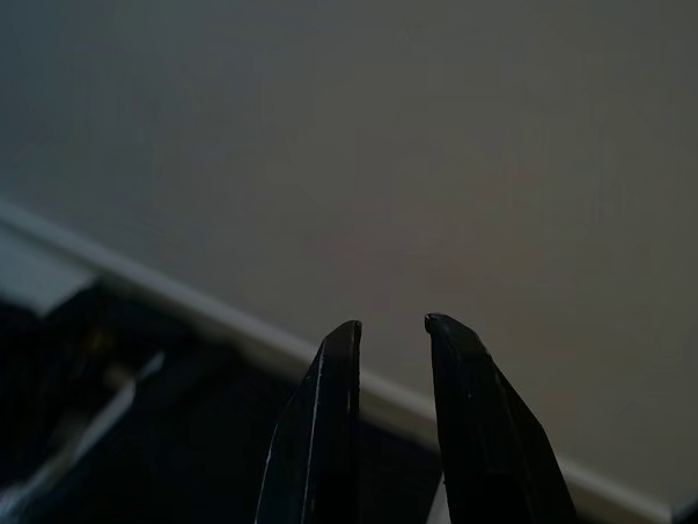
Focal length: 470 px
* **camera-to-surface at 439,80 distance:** 46.9 cm
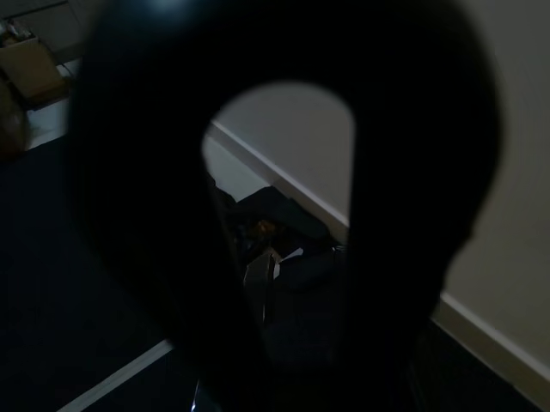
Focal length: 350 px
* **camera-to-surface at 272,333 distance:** 6.9 cm
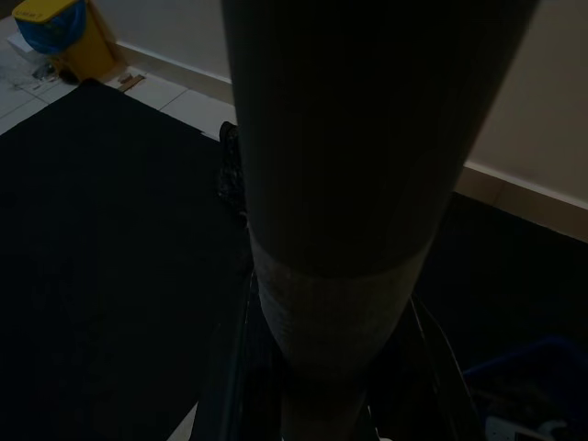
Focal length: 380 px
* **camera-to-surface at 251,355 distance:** 6.3 cm
